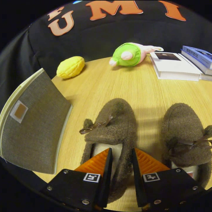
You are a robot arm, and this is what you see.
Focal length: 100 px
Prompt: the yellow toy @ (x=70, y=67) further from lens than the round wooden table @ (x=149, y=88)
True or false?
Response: true

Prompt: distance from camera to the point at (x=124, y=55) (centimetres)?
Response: 29.5 cm

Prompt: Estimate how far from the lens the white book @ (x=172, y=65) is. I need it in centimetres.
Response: 25.9 cm

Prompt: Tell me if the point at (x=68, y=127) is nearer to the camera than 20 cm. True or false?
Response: false

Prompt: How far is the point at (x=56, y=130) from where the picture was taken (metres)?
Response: 0.233 m

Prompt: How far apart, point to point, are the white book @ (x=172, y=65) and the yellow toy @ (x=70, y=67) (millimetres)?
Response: 472 mm

